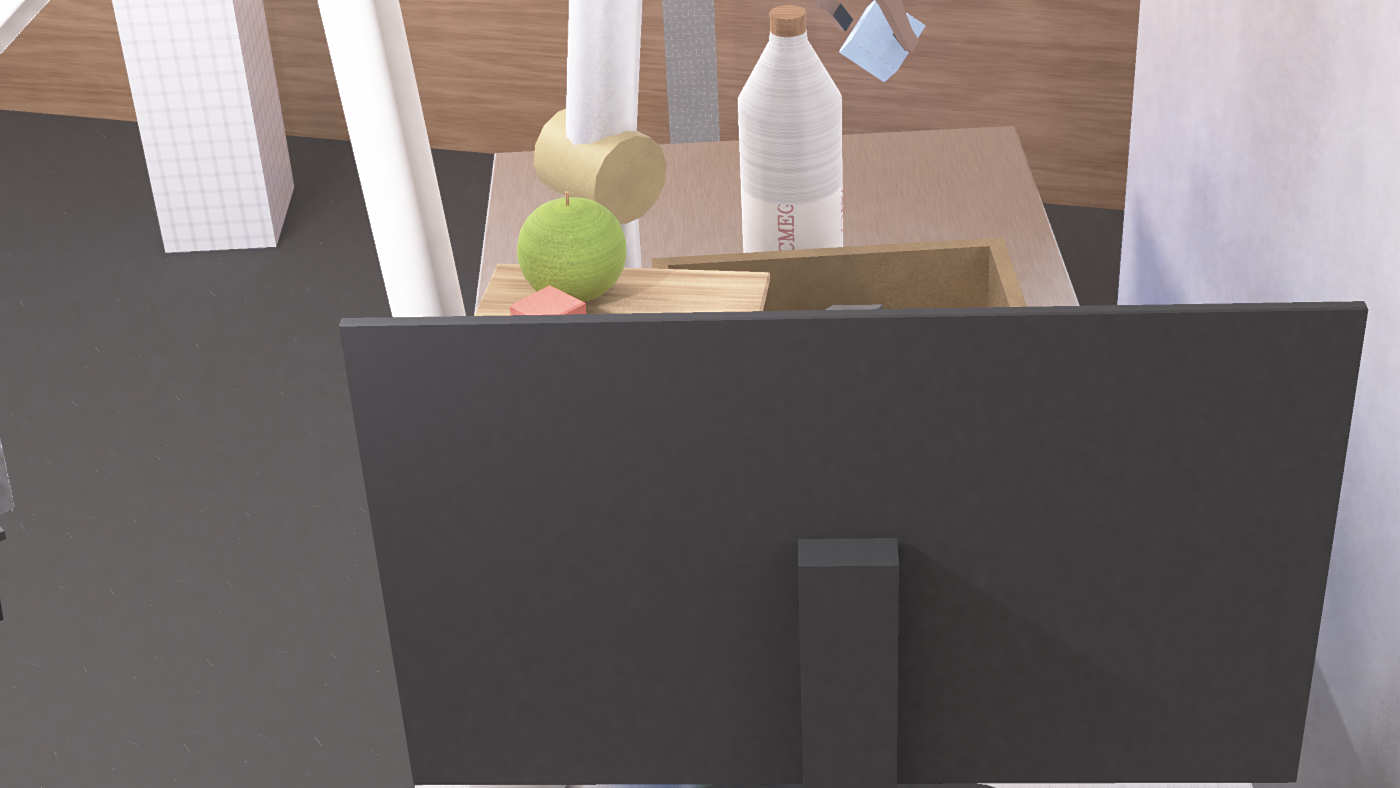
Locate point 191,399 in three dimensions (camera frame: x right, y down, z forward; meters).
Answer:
(-0.867, 0.009, 3.516)

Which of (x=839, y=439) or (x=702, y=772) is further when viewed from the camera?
(x=702, y=772)

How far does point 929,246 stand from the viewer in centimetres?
174.9

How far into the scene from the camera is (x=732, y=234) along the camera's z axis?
2.03 m

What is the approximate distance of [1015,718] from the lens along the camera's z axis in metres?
1.22

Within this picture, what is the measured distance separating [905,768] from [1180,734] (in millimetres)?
164

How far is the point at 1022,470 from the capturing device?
111.8cm

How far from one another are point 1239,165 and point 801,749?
80.6 cm

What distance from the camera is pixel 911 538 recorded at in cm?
114.6

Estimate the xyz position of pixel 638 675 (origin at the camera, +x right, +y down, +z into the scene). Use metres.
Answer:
(-0.036, 0.165, 1.209)

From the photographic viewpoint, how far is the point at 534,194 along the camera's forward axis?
2125 millimetres

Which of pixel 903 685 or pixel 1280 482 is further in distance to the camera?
pixel 903 685

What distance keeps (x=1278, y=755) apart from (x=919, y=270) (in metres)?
0.64

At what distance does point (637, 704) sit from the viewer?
122.2 cm

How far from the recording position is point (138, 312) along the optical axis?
3.77 m

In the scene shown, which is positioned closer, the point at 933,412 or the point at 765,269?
the point at 933,412

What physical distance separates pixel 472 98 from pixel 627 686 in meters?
3.12
